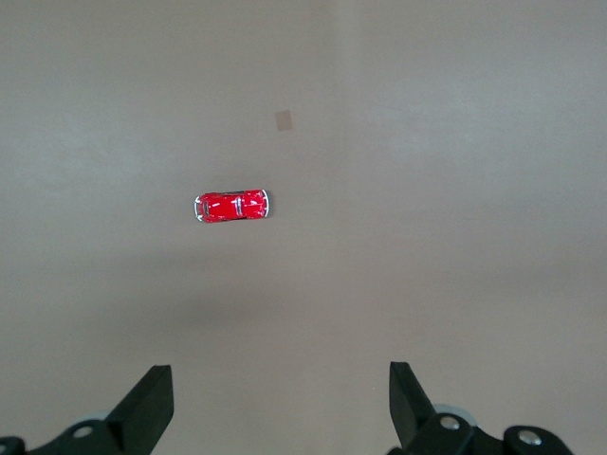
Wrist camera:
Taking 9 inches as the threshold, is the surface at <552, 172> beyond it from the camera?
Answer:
yes
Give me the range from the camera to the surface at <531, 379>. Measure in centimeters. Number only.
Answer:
62.5
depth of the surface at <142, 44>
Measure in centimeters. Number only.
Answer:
55.8
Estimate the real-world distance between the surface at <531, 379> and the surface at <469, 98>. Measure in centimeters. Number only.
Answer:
48.3
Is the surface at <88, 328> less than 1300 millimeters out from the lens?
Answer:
yes
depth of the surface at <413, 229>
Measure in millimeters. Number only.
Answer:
591
